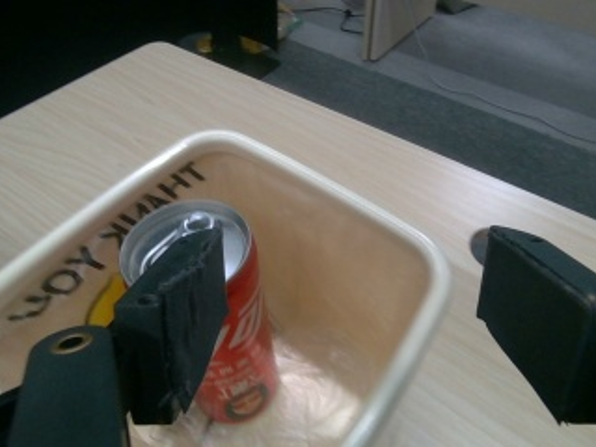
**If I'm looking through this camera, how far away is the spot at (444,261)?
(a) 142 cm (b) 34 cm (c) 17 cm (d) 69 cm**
(c) 17 cm

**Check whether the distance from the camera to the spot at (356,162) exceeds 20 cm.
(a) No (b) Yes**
(b) Yes

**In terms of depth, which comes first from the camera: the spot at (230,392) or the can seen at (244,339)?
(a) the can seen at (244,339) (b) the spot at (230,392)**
(a) the can seen at (244,339)

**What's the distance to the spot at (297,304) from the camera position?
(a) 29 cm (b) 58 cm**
(a) 29 cm

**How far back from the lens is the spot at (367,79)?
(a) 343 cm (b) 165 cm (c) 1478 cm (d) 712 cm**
(b) 165 cm

